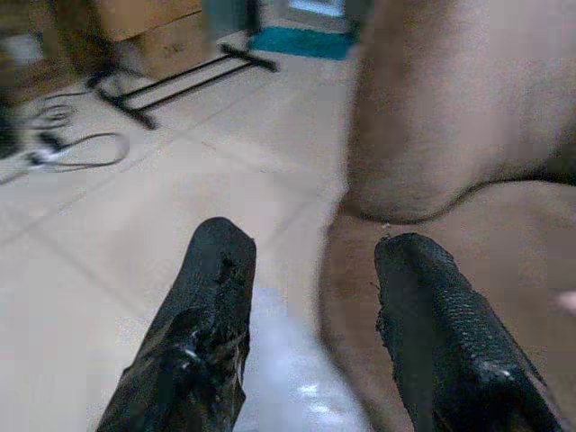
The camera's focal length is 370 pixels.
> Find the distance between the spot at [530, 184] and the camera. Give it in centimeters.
56.0 centimeters
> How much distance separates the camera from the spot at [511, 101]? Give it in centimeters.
46.9 centimeters
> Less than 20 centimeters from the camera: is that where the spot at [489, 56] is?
no
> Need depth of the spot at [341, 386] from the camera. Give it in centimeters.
37.7 centimeters
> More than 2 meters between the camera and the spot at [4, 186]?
no
